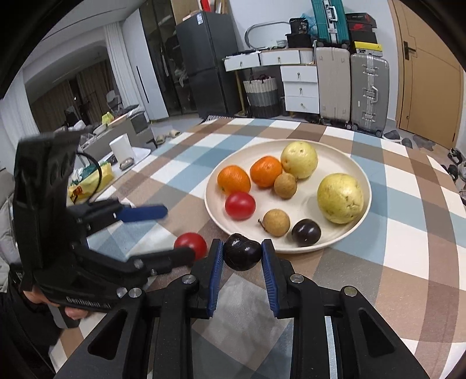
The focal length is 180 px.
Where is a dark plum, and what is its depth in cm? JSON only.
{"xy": [306, 232], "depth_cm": 15.1}
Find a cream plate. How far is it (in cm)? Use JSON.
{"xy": [358, 172], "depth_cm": 19.8}
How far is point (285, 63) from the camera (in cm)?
133.4
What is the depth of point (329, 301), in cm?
6.5
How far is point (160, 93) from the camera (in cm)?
252.3
